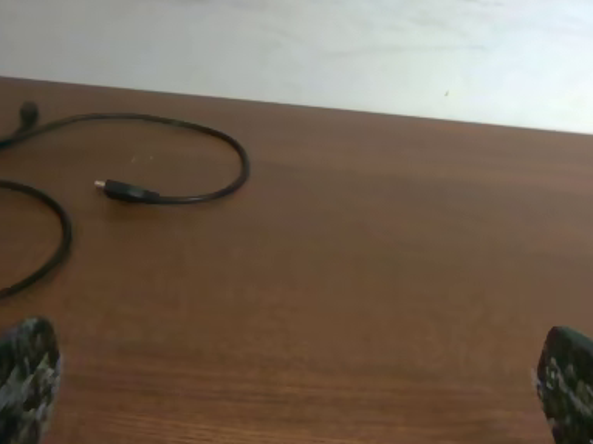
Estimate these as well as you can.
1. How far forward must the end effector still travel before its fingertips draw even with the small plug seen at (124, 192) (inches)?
Approx. 11.4 in.
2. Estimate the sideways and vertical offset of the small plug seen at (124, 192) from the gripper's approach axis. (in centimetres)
You'd move 15.1 cm left and 12.4 cm down.
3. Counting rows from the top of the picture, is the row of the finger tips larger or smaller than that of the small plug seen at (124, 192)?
The row number is larger for the finger tips.
